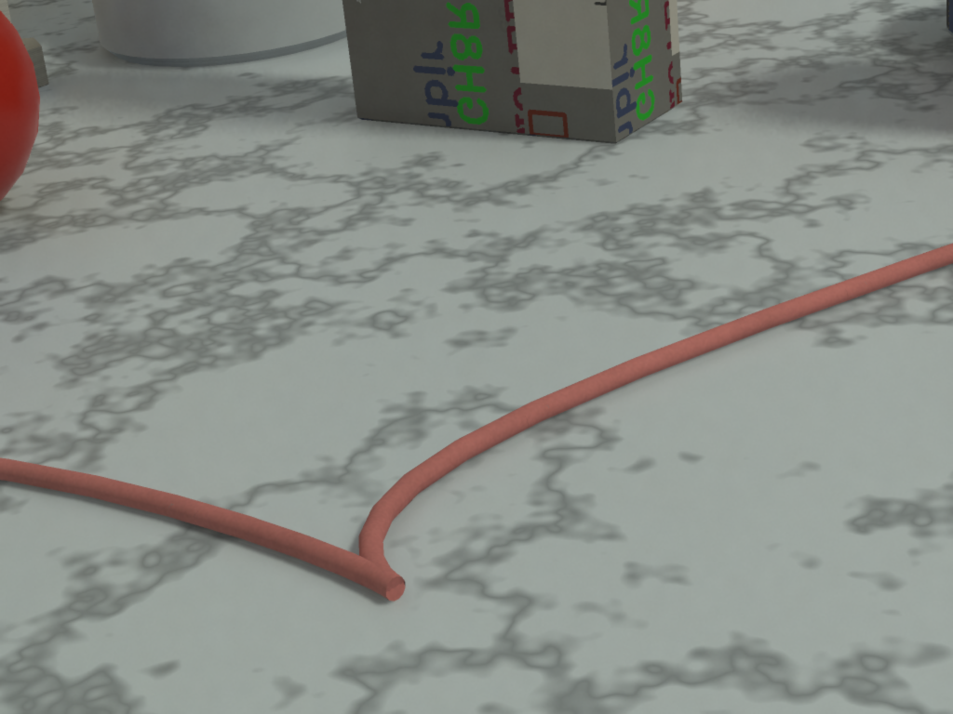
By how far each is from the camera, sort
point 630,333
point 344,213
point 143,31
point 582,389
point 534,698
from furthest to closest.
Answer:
point 143,31
point 344,213
point 630,333
point 582,389
point 534,698

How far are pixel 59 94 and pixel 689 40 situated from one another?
0.211 m

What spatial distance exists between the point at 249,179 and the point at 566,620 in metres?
0.253

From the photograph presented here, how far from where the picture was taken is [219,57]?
24.74 inches

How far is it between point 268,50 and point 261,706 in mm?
392

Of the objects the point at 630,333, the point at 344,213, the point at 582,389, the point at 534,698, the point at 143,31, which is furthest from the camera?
the point at 143,31

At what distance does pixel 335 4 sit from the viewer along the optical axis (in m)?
0.639

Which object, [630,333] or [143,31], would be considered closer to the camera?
[630,333]

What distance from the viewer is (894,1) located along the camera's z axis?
2.039 ft

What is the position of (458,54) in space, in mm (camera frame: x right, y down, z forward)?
(-5, -86, 524)

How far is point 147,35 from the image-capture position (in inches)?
24.88

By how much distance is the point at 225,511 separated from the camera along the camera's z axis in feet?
1.057

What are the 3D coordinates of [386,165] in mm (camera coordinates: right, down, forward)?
(-25, -53, 511)

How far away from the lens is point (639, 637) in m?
0.280

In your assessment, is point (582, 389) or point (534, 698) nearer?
point (534, 698)

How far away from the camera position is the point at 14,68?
47.4 cm

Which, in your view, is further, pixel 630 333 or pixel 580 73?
pixel 580 73

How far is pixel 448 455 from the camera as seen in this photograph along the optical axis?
1.098 feet

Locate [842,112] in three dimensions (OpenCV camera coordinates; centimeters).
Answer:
(10.2, -6.8, 51.3)

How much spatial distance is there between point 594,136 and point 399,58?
0.218 ft

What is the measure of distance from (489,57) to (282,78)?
113mm

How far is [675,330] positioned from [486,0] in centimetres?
16.1

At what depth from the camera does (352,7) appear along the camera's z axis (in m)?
0.538
